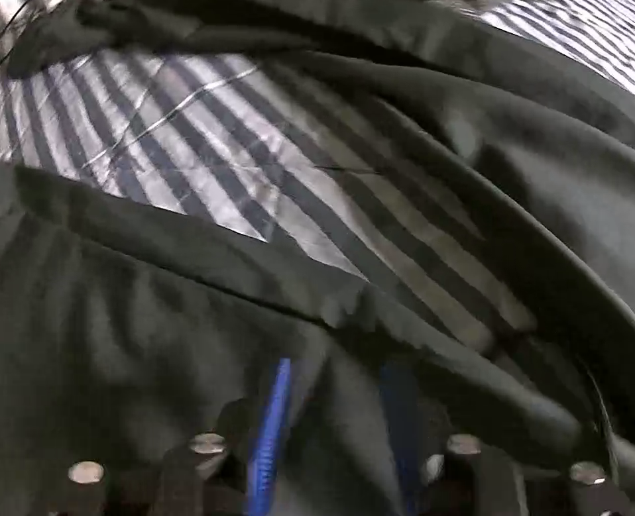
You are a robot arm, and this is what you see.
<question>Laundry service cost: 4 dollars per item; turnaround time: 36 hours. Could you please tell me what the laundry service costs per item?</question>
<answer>4 dollars per item</answer>
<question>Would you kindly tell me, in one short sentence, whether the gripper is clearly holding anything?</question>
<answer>The gripper doesn't appear to be holding anything, as its fingers are apart in front of the dark fabric.</answer>
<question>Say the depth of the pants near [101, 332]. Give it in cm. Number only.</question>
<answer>14.8</answer>
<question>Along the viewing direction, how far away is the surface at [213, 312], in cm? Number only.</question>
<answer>15.0</answer>
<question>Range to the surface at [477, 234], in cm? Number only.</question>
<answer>16.4</answer>
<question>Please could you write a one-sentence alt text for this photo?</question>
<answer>Dark fabric lies loosely over a striped cloth, with a gripper's blue-tipped fingers at the bottom edge.</answer>
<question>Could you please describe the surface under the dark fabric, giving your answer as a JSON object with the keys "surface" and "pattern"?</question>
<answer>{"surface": "cloth", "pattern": "striped"}</answer>
